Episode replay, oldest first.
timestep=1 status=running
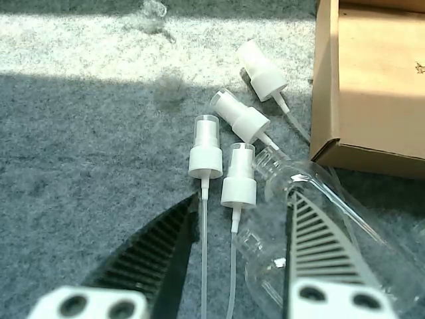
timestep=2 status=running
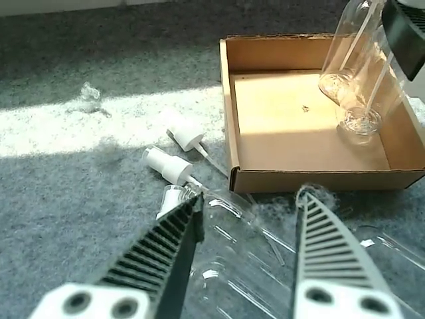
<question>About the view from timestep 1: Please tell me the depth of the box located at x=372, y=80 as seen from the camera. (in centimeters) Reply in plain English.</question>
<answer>In camera coordinates, the box located at x=372, y=80 has a depth of 22.8 cm.</answer>
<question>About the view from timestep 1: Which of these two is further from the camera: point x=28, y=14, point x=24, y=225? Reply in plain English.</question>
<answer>Between point x=28, y=14 and point x=24, y=225, the more distant from the lens is point x=28, y=14.</answer>
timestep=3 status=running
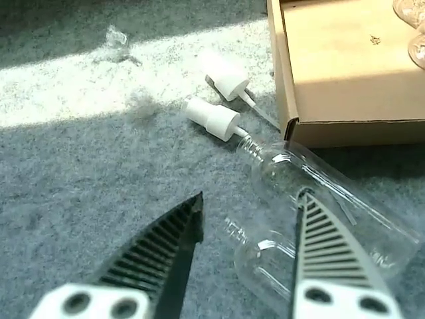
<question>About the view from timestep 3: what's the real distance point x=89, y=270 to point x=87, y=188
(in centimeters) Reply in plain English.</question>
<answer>The estimated distance from point x=87, y=188 to point x=89, y=270 is 5.9 cm.</answer>
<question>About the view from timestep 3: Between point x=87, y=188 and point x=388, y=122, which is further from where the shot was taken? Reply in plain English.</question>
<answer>For point x=388, y=122 versus point x=87, y=188, the deeper object is point x=87, y=188.</answer>
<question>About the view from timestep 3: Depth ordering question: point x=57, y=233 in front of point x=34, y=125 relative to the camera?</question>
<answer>yes</answer>
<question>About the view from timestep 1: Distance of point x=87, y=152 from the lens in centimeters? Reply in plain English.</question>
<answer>The image puts point x=87, y=152 at a depth of 21.8 cm.</answer>
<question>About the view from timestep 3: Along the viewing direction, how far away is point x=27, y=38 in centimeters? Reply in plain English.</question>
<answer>From the lens, point x=27, y=38 is about 29.3 cm away.</answer>
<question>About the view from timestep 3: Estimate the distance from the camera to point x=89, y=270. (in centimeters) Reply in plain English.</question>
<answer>The image puts point x=89, y=270 at a depth of 20.4 cm.</answer>
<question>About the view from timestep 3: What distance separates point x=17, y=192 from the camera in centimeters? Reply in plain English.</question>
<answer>Seen from the camera, point x=17, y=192 lies at a depth of 23.2 cm.</answer>
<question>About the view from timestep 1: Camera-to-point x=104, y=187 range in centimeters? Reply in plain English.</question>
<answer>Along the camera's viewing axis, point x=104, y=187 is 20.9 cm out.</answer>
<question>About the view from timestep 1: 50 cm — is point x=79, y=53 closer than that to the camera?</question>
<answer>yes</answer>
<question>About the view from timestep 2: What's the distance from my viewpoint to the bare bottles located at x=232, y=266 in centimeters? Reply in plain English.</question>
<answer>The estimated depth of the bare bottles located at x=232, y=266 from the camera is 22.4 cm.</answer>
